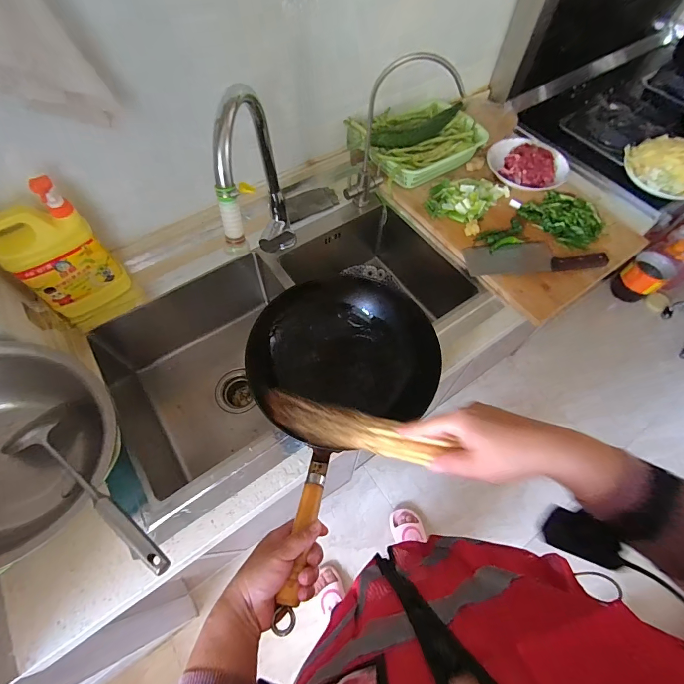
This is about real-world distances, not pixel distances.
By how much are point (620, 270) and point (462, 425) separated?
1.71 meters

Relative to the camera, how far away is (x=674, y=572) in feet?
0.95

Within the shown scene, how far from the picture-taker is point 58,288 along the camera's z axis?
2.140 feet

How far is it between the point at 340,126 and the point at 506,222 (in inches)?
17.66

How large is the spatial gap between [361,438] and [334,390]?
0.23 metres

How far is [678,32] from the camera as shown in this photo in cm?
120.0

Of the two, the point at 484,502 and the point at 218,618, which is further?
the point at 484,502

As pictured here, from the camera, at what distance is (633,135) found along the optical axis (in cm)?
93.8

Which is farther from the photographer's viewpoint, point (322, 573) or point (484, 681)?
point (322, 573)

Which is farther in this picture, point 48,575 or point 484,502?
point 484,502

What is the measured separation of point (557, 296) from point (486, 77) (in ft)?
2.28

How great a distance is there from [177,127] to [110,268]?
30.0 centimetres

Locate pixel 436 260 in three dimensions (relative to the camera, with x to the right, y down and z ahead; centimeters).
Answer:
(21.8, -18.9, 83.3)

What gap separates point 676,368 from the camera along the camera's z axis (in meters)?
1.49

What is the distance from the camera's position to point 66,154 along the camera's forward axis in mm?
614

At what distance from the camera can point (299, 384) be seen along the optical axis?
0.67 m

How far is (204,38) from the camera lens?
0.63 meters

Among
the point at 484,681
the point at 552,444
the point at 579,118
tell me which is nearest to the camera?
the point at 484,681

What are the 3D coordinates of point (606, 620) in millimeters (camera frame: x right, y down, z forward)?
(175, 184, 239)

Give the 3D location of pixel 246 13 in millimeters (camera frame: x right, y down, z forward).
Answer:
(-168, -578, 635)

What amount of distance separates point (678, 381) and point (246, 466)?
1.77 metres

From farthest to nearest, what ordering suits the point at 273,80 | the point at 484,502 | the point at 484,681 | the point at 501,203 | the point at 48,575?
the point at 484,502 → the point at 501,203 → the point at 273,80 → the point at 48,575 → the point at 484,681

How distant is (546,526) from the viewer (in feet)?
1.12
